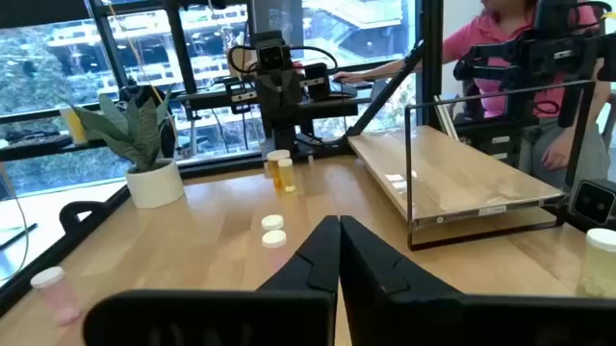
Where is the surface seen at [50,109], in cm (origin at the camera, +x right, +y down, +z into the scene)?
(-219.0, -56.7, 259.1)

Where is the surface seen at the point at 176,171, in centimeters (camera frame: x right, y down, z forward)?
(-27.8, -1.0, 64.4)

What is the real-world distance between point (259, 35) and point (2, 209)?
3342mm

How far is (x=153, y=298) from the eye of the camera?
3.5 cm

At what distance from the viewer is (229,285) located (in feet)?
1.213

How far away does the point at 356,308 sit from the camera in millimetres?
78

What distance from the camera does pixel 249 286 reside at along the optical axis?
0.363 meters

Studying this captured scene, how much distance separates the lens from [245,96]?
0.562 meters

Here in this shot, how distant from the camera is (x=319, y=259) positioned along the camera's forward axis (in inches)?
2.83

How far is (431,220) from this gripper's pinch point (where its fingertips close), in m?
0.298

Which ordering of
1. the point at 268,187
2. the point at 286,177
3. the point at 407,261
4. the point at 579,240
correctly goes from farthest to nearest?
the point at 268,187, the point at 286,177, the point at 579,240, the point at 407,261

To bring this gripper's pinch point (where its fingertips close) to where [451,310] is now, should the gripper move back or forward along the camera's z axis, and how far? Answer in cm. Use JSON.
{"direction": "back", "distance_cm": 7.4}

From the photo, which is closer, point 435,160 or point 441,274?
point 441,274

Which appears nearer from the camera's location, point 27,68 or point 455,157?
point 455,157

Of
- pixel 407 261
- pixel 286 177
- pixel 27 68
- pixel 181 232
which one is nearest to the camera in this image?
pixel 407 261

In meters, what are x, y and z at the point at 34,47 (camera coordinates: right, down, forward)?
(-2.204, -1.028, 2.458)

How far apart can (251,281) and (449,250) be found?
243 mm

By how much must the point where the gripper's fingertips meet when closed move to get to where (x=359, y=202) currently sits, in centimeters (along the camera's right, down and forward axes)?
(7.1, 2.4, 41.4)

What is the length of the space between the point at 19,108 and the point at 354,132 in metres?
3.107

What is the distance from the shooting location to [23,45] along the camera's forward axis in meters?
2.441

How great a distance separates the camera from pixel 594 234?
27.4 centimetres

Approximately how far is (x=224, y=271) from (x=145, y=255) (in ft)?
0.474

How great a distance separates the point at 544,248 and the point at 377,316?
1.305 feet

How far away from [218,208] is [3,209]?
325.5 centimetres

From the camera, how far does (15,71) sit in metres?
2.474

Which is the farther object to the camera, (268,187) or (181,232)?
(268,187)

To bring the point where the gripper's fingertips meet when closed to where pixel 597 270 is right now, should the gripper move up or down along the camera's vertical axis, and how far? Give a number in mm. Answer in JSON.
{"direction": "down", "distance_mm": 67}
